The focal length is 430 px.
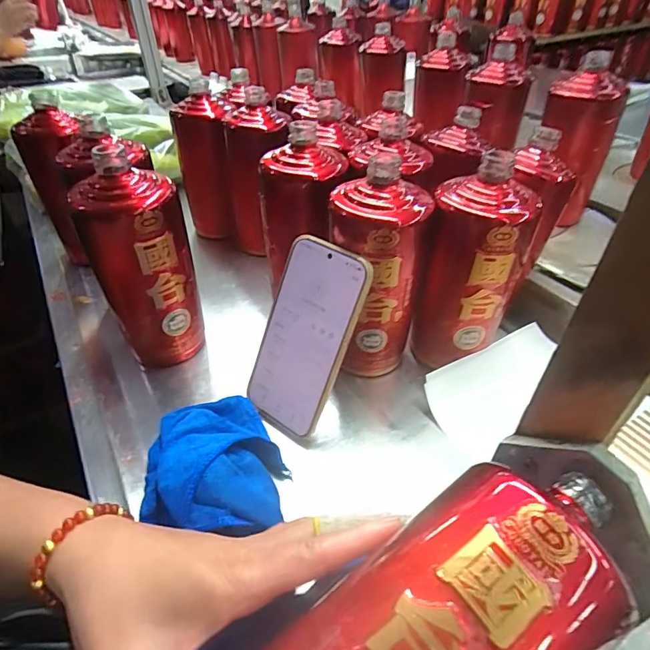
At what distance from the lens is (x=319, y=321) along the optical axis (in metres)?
0.341

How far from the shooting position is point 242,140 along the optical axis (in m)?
0.670

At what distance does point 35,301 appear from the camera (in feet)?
3.430

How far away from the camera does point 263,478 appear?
0.987ft

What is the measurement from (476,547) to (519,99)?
545 mm

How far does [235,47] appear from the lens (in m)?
1.141

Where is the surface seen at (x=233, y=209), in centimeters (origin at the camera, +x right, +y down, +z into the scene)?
(-17.8, -22.6, 84.3)

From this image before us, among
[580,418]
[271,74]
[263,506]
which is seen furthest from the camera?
[271,74]

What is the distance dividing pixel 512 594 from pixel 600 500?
0.079 meters

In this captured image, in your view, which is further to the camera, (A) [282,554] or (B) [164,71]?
(B) [164,71]

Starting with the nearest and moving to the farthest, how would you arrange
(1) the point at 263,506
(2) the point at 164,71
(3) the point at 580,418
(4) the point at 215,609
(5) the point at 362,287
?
(4) the point at 215,609
(3) the point at 580,418
(1) the point at 263,506
(5) the point at 362,287
(2) the point at 164,71

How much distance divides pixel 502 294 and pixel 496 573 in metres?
0.242

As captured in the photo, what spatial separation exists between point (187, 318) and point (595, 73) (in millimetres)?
494

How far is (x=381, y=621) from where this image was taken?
164 mm

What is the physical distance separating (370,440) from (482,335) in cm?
13.7

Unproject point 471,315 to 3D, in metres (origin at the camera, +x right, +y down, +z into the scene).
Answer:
(0.124, -0.008, 0.366)

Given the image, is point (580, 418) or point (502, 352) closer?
point (580, 418)

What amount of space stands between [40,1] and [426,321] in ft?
5.738

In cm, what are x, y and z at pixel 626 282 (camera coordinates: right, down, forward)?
(12.2, -1.7, 17.5)

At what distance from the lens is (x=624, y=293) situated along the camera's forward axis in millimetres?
177

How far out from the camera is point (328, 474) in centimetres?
37.4

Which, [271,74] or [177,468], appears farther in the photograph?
[271,74]

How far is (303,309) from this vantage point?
0.349 metres
